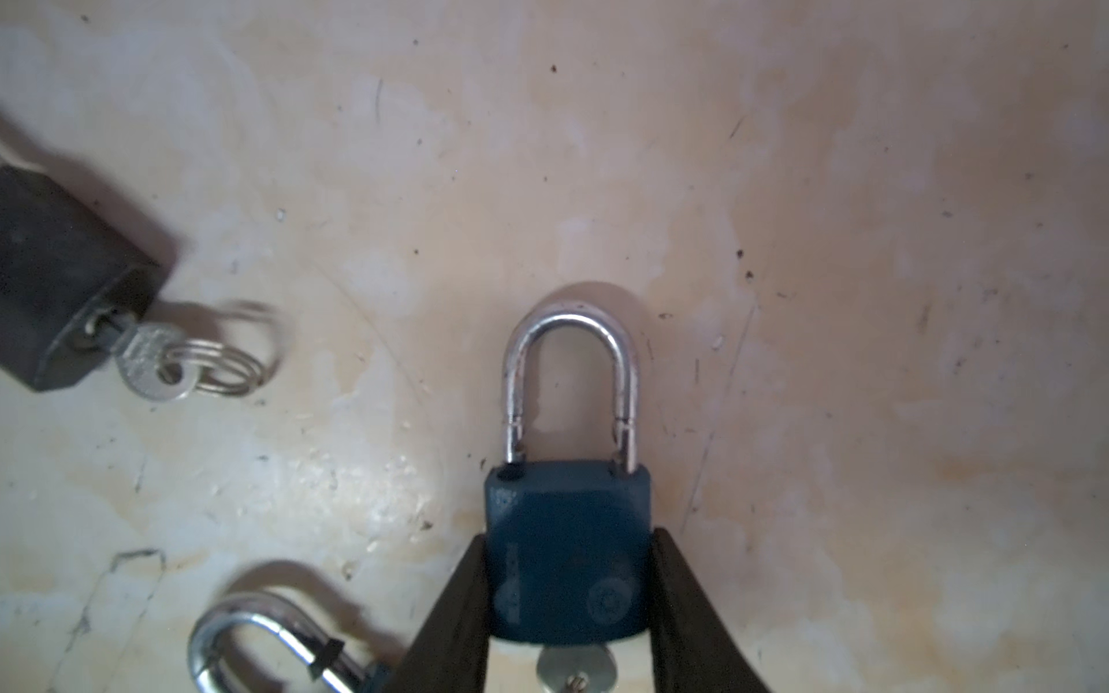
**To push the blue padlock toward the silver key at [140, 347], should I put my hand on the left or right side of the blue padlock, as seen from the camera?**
right

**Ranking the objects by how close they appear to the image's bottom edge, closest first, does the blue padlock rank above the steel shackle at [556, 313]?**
yes

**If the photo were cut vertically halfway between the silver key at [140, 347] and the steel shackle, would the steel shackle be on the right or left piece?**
right

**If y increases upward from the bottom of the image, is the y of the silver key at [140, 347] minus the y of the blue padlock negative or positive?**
positive

